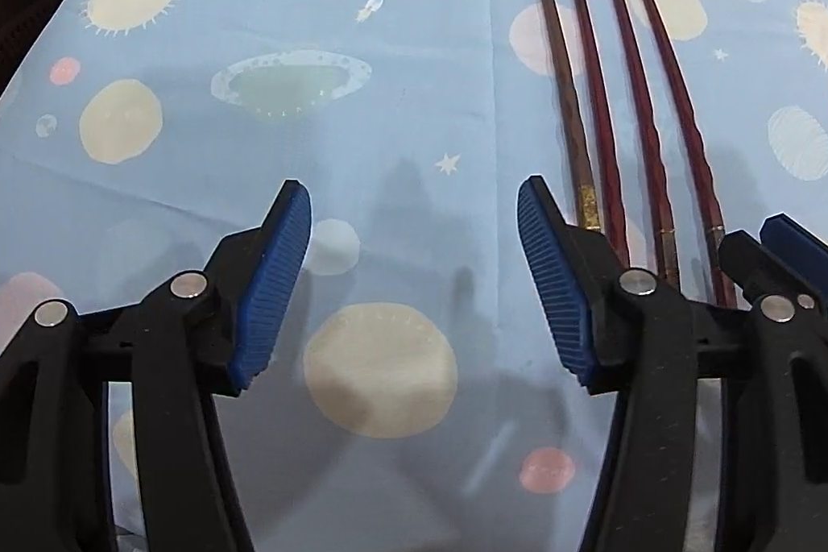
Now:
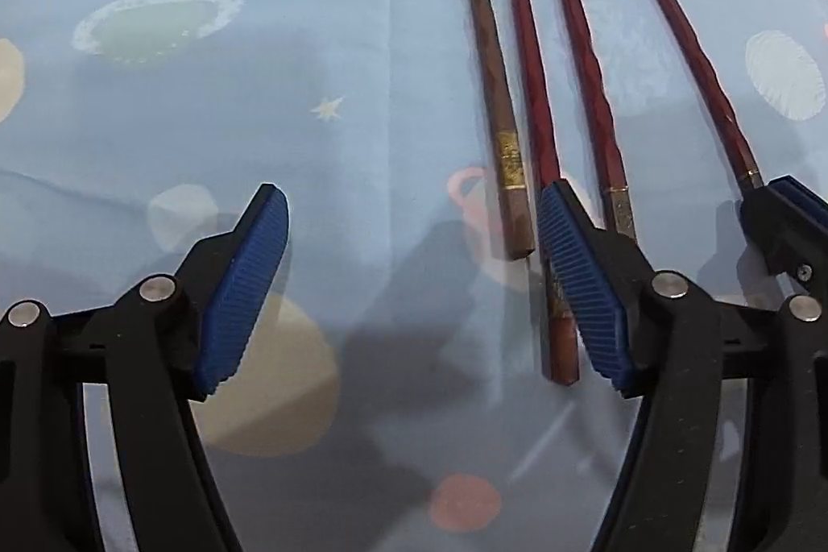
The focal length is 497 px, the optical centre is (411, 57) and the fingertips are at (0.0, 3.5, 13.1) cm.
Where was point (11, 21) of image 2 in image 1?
[138, 63]
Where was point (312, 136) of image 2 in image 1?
[433, 185]
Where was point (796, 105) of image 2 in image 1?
[807, 168]
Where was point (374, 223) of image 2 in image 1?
[485, 258]
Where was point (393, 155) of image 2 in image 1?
[499, 204]
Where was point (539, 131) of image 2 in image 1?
[609, 186]
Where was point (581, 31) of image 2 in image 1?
[645, 107]
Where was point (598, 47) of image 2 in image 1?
[657, 121]
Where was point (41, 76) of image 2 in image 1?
[178, 118]
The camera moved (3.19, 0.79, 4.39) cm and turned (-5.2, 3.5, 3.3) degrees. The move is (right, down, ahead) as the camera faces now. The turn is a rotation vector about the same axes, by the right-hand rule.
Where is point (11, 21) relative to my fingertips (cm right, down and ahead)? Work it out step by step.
In image 1: (138, 63)
Lens distortion: too large to triangulate
Depth ≈ 17.5 cm
Right of the camera ≈ -18.6 cm
Down from the camera ≈ -1.7 cm
From the fingertips = (right, down, depth) - fingertips = (-18.6, -1.7, 17.5) - (0.0, 3.5, 13.1) = (-18.6, -5.2, 4.4) cm
Between the fingers? no
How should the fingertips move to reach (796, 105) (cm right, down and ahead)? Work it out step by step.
In image 1: (807, 168)
Lens distortion: too large to triangulate
Depth ≈ 16.5 cm
Right of the camera ≈ 16.6 cm
Down from the camera ≈ 2.0 cm
From the fingertips = (right, down, depth) - fingertips = (16.6, 2.0, 16.5) - (0.0, 3.5, 13.1) = (16.6, -1.5, 3.4) cm
Between the fingers? no
